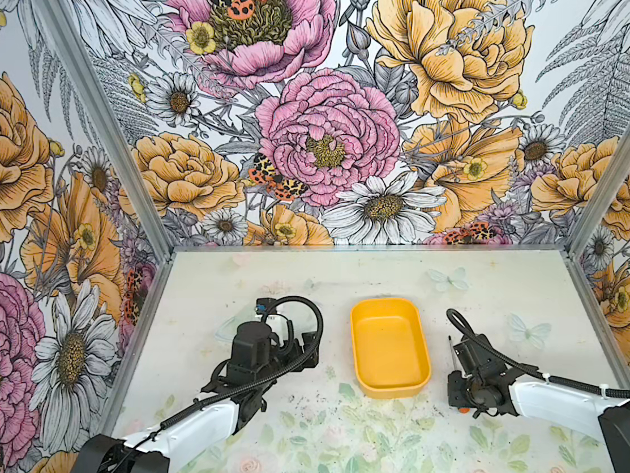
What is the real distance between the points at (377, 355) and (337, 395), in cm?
12.9
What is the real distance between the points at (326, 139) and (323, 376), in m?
0.557
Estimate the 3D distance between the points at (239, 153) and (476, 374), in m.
0.747
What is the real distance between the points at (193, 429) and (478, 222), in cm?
95.1
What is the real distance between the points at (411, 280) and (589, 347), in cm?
46.7
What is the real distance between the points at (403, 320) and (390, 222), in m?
0.305
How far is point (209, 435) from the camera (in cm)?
58.2
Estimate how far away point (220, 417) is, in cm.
59.9
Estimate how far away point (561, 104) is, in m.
0.956
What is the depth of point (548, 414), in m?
0.609
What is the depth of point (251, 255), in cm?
123.1
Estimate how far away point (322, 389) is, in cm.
95.9
